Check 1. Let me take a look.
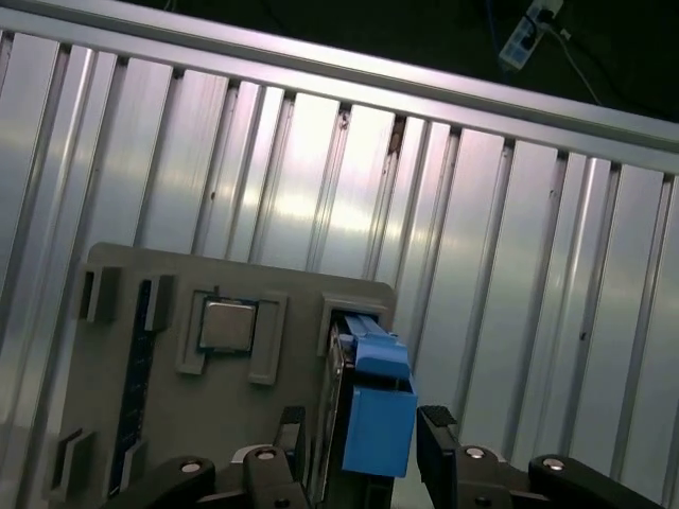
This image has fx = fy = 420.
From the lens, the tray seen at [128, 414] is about 0.259 m away.
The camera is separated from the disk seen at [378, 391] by 0.131 m.
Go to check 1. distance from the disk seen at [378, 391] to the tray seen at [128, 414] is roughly 0.199 m
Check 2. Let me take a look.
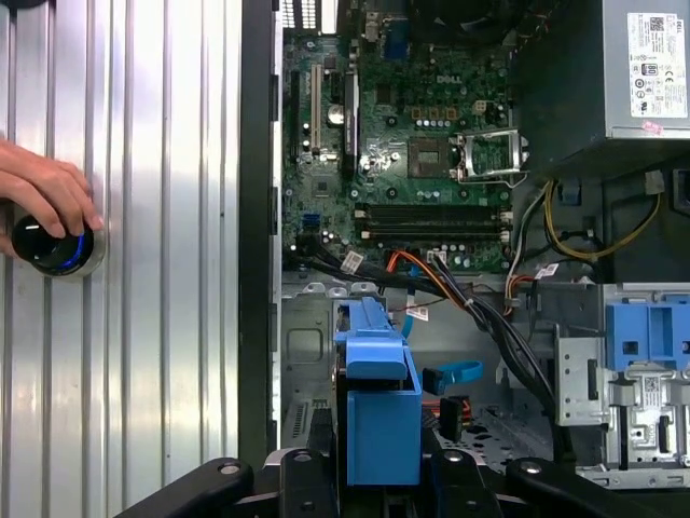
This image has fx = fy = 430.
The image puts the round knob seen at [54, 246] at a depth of 0.391 m.
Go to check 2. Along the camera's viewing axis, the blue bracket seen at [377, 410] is 0.115 m out.
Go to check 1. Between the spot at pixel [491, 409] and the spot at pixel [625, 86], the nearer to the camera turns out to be the spot at pixel [491, 409].
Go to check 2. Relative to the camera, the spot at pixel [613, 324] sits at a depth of 0.289 m.
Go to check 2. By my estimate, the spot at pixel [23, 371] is 0.433 m from the camera.
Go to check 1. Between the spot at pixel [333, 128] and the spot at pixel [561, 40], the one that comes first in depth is the spot at pixel [333, 128].
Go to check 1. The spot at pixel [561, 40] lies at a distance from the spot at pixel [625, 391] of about 1.188 m.
